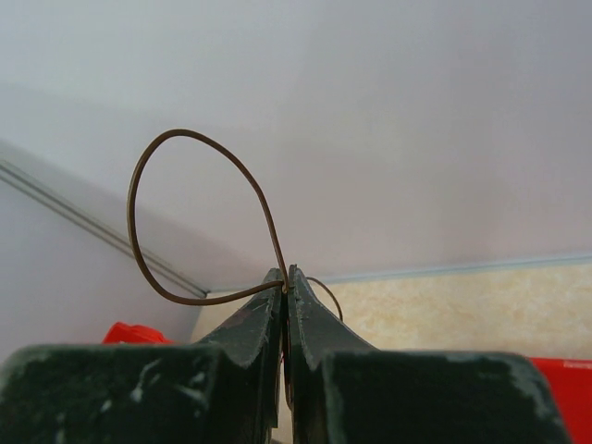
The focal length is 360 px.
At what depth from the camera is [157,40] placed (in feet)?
1.466

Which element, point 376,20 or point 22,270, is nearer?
point 376,20

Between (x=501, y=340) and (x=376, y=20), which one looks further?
(x=501, y=340)

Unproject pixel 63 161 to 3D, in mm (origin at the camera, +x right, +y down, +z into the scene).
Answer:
(-476, -130, 735)

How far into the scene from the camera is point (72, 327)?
0.846 metres

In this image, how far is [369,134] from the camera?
1.598 ft

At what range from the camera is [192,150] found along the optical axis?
0.606 meters

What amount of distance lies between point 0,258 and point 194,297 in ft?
1.619

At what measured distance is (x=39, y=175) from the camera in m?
0.809

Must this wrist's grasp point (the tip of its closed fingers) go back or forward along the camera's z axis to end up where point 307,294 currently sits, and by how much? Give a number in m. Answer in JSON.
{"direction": "back", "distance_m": 0.038}

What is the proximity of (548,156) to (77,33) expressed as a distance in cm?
62.0

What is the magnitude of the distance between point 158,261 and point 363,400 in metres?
1.072

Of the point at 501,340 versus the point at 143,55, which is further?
the point at 501,340

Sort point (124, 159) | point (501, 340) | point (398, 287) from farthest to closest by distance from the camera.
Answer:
1. point (398, 287)
2. point (124, 159)
3. point (501, 340)

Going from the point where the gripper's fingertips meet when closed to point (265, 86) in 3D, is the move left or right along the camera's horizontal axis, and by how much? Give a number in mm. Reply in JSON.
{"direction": "left", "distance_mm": 36}

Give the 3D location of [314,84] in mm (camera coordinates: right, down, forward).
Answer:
(24, -173, 445)

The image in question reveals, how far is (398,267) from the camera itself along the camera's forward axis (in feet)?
2.436

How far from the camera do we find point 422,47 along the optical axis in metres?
0.376

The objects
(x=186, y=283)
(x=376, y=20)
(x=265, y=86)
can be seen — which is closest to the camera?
(x=376, y=20)

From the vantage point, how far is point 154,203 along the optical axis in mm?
789

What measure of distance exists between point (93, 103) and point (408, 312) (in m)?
0.653

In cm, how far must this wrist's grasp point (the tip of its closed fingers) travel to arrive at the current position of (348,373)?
11.7

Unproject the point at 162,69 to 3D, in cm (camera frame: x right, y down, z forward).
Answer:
(-17.9, -20.8, 48.3)

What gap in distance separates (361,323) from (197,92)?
0.520 m

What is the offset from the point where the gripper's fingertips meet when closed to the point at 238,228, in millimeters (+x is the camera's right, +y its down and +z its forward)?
(-120, -14, 630)

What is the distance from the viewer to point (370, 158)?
20.51 inches

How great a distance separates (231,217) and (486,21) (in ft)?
1.799
